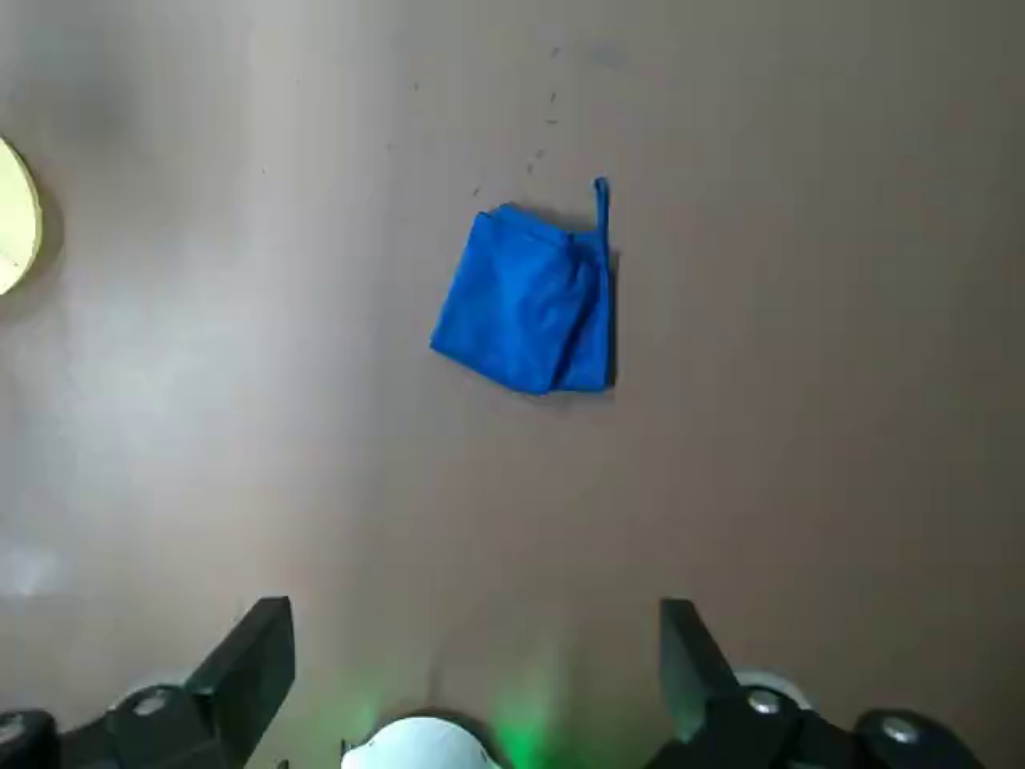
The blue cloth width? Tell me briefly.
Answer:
14.8cm, roughly.
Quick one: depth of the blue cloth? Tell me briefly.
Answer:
54.7cm from the camera.
